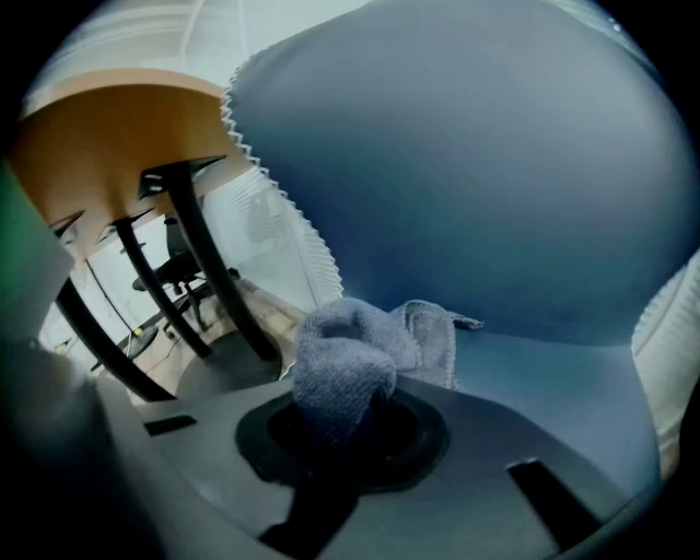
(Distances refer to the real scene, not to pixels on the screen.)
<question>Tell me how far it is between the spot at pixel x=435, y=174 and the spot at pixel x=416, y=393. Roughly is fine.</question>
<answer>12 centimetres</answer>
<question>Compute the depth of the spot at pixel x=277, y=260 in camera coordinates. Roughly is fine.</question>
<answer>76 centimetres</answer>
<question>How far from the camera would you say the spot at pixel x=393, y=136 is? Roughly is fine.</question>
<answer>7 centimetres</answer>
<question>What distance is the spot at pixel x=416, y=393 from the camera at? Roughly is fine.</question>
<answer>7 centimetres</answer>
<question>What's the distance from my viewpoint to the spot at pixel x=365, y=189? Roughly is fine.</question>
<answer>10 centimetres</answer>
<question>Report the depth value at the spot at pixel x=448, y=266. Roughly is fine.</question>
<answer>10 centimetres</answer>
